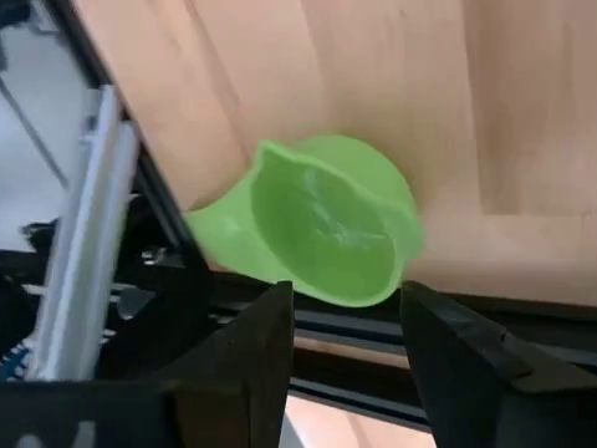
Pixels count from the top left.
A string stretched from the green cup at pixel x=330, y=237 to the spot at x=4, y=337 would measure 339mm.
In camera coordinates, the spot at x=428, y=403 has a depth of 86mm.
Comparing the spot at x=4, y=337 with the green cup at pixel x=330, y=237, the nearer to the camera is the green cup at pixel x=330, y=237.
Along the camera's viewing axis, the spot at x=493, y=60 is 106mm out.
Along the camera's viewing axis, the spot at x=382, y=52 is 119mm out.
